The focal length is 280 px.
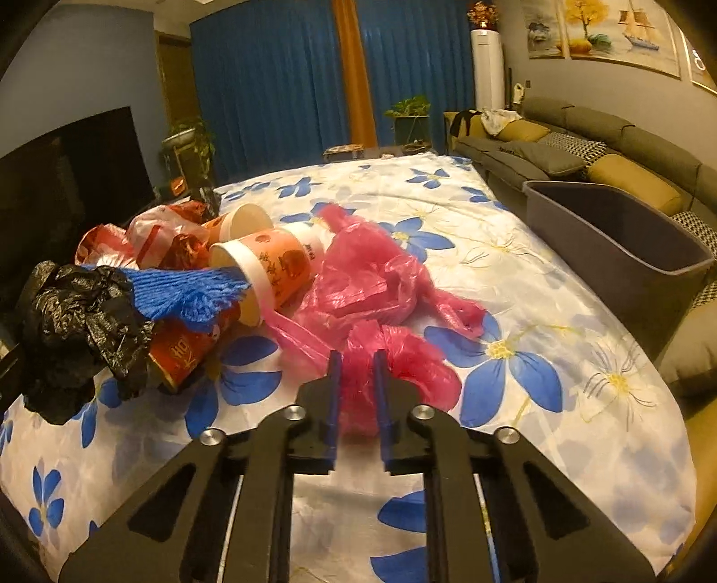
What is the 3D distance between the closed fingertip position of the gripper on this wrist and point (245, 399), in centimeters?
8.7

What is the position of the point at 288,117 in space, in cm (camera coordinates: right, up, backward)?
(-77.3, 201.0, -265.0)

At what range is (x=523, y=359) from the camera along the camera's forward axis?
0.523ft

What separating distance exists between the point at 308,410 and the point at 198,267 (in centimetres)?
17.0

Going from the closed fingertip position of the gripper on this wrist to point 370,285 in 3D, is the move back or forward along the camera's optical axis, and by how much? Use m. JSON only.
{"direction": "forward", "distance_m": 0.039}

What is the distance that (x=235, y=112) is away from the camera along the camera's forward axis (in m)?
2.526

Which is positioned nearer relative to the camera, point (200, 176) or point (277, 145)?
point (200, 176)

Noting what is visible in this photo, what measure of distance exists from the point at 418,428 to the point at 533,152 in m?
2.025

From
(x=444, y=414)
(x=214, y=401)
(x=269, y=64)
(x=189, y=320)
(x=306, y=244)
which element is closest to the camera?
(x=444, y=414)

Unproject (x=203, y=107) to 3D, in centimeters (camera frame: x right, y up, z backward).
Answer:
(-184.1, 224.1, -240.3)

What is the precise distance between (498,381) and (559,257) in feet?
0.596

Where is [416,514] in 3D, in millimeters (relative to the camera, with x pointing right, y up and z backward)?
(29, -107, -100)

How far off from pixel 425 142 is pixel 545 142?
4.634 feet

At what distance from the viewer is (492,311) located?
0.646ft

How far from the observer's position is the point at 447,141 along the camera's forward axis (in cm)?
240.3

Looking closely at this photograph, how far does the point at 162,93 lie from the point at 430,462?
10.307 ft

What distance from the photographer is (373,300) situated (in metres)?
0.163

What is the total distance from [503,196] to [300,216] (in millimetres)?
1710

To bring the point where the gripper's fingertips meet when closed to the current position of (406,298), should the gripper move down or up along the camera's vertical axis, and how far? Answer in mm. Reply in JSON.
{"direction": "up", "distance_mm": 34}

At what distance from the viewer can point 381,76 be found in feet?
7.846

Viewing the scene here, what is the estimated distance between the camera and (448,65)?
2252mm

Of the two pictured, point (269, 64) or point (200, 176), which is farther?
point (269, 64)

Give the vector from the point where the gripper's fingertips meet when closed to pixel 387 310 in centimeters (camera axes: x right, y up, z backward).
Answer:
(1.7, 2.7, -3.2)

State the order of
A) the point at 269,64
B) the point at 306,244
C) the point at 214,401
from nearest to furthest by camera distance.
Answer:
the point at 214,401 < the point at 306,244 < the point at 269,64

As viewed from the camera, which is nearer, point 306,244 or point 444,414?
point 444,414

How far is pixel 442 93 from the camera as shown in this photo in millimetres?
2492

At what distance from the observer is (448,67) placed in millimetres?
2275
